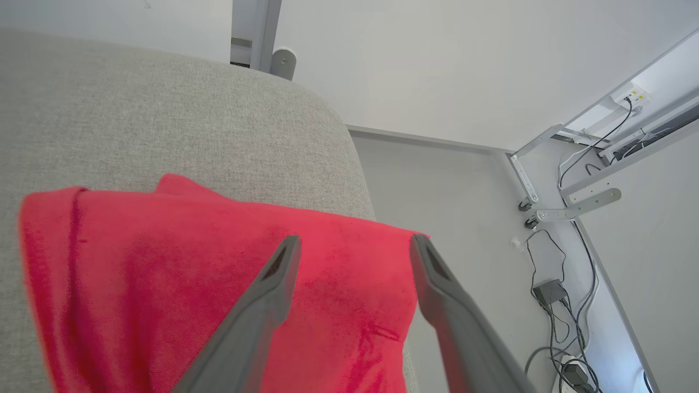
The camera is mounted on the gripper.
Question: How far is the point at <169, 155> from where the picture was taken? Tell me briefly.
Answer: I'd say 9.5 inches.

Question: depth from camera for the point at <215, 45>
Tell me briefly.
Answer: Approximately 15.9 inches.

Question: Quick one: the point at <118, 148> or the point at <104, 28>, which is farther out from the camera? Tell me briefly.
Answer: The point at <104, 28> is deeper.

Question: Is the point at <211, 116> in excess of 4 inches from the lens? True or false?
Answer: True.

